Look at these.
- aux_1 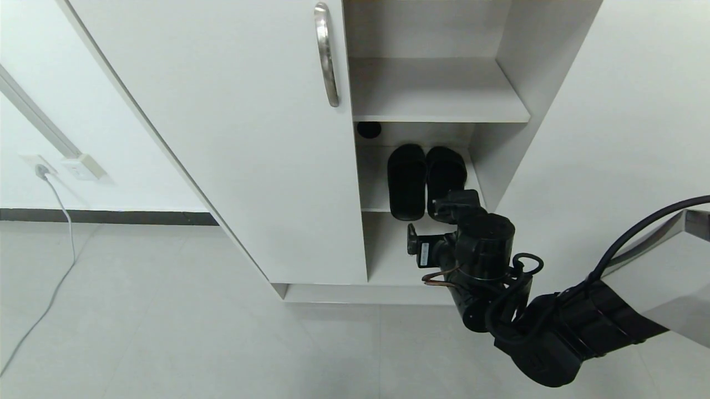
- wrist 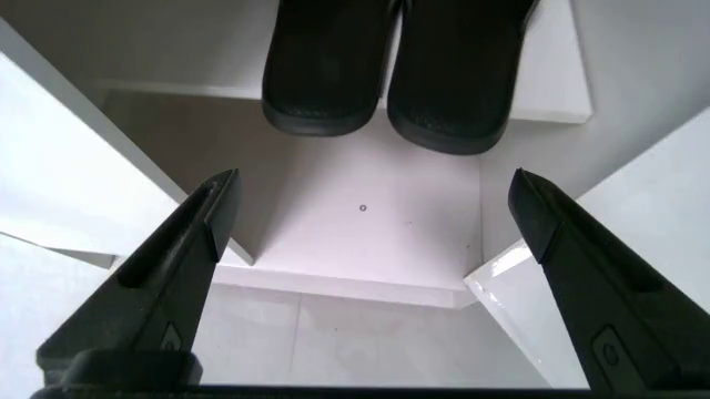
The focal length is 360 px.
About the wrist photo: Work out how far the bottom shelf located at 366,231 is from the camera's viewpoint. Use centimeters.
37.3
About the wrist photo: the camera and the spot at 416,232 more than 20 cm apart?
yes
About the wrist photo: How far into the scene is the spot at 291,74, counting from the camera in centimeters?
19.7
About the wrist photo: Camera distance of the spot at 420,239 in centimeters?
36.9
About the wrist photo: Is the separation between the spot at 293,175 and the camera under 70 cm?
yes
